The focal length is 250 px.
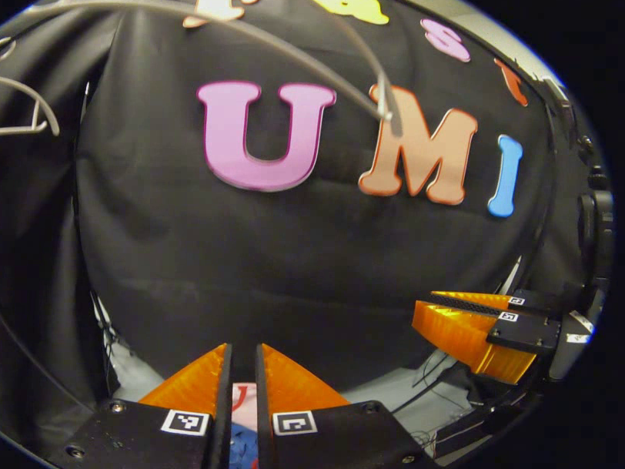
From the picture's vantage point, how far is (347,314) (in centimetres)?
59.2

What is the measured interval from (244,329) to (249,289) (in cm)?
13.3

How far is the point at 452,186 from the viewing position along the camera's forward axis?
0.50m

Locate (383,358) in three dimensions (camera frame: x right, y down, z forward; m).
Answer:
(0.246, 0.421, 0.655)

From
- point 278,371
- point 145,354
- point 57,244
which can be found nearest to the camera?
point 278,371

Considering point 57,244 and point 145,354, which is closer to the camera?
point 57,244

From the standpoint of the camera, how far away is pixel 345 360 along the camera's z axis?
2.100 feet

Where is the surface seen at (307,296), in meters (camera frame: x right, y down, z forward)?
(-0.007, 0.161, 0.556)

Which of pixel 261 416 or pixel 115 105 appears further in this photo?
pixel 115 105

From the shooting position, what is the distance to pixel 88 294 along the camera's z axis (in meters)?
0.41

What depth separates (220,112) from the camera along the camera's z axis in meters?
0.42

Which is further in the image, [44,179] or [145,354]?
[145,354]

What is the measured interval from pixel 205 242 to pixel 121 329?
399 mm

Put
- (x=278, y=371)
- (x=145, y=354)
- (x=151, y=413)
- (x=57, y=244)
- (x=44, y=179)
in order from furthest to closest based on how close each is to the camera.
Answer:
(x=145, y=354)
(x=57, y=244)
(x=44, y=179)
(x=278, y=371)
(x=151, y=413)

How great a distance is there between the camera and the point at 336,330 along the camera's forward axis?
603 millimetres

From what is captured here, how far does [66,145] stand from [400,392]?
1247mm

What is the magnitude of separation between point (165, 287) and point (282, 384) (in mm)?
501

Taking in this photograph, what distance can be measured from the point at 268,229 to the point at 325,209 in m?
0.13

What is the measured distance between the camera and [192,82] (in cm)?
38.9

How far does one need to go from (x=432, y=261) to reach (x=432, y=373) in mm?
514

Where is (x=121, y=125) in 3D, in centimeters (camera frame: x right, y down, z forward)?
(-40.9, -29.2, 37.9)

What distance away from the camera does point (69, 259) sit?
369 mm

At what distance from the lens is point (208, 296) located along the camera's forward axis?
508mm
